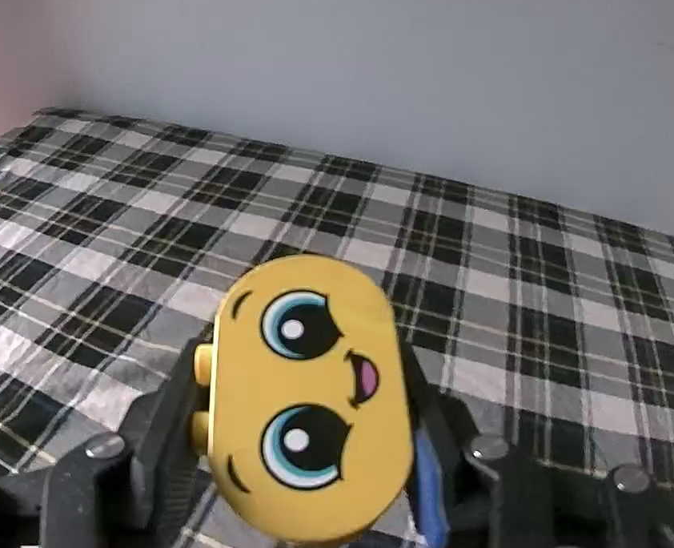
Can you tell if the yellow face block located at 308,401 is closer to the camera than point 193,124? Yes
